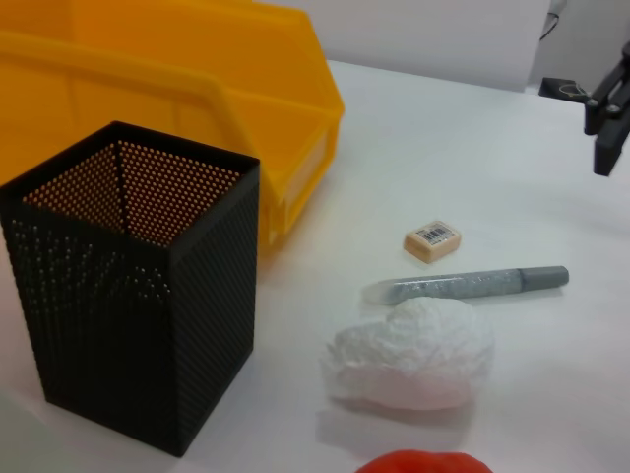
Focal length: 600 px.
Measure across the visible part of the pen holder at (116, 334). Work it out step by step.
True size ≈ 13.2 cm
Edges: (121, 432), (131, 126)
Apparent size = √((131 − 121)² + (432 − 126)²) = 306 px
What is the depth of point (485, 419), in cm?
28.4
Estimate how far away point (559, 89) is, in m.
1.959
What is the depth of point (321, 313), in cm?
33.5
